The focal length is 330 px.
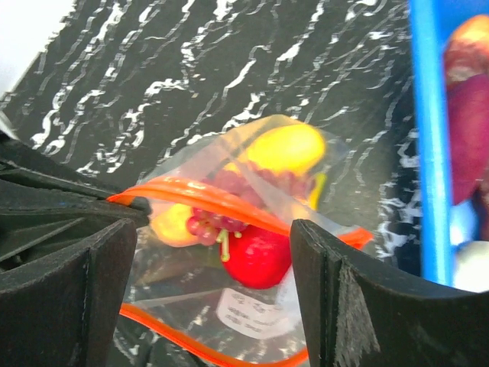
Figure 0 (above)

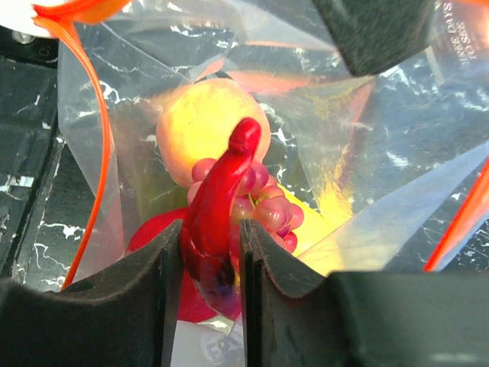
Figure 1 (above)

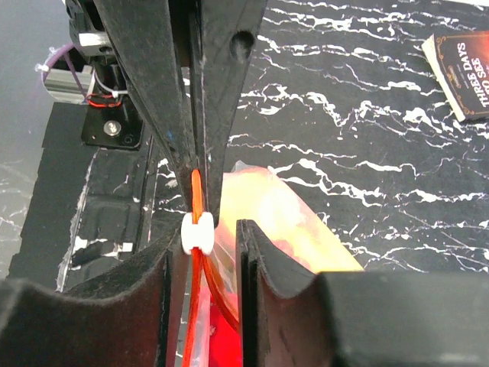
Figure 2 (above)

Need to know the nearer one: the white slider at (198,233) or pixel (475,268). The white slider at (198,233)
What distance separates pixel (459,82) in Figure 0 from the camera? 29.4 cm
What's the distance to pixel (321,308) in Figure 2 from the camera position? 4.0 cm
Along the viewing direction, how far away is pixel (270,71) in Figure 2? 47.0 cm
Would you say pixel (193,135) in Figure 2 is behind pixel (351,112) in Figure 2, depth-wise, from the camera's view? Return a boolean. False
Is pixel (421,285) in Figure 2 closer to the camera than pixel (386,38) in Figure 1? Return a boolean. True
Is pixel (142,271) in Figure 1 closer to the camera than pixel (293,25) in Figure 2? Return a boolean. True
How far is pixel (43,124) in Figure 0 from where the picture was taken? 52.5 cm
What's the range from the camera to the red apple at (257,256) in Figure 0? 28.2 cm
